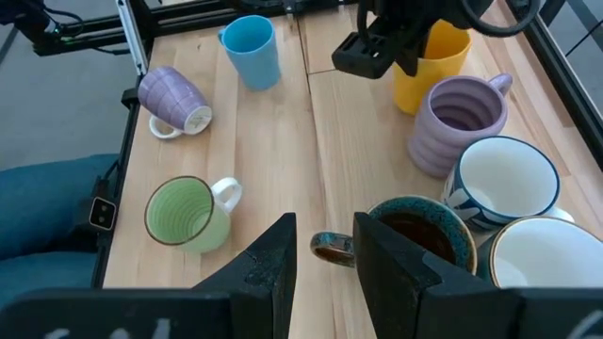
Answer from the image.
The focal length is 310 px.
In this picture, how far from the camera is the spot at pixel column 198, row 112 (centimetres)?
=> Roughly 50.3 centimetres
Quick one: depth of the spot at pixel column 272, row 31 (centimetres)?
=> Roughly 49.1 centimetres
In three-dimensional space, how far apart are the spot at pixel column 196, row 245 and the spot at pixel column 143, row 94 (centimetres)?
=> Roughly 28.5 centimetres
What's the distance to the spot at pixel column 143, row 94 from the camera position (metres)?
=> Roughly 0.506 metres
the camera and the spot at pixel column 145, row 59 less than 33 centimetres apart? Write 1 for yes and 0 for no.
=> 0
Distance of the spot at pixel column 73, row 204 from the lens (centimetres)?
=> Roughly 66.4 centimetres
